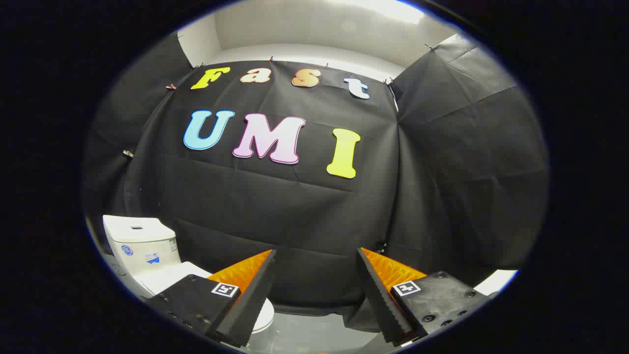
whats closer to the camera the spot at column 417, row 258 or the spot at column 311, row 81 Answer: The spot at column 417, row 258.
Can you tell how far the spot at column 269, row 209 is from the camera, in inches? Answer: Around 28.1 inches.
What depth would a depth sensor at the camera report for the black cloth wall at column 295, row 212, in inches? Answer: Around 28.8 inches.
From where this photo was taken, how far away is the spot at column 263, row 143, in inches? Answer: Around 30.2 inches.
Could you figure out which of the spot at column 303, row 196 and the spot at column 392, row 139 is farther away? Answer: The spot at column 392, row 139.
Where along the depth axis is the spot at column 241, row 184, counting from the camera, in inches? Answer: Around 28.0 inches.
